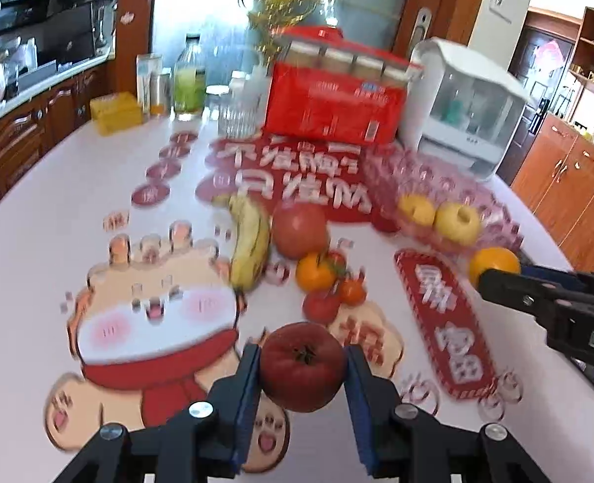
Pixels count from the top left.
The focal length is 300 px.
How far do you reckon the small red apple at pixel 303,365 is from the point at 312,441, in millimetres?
144
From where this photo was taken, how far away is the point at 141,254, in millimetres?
305
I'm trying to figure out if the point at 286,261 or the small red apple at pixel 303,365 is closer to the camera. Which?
small red apple at pixel 303,365
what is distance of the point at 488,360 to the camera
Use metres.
0.276
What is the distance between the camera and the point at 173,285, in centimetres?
28.3
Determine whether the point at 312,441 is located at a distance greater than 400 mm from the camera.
Nope.
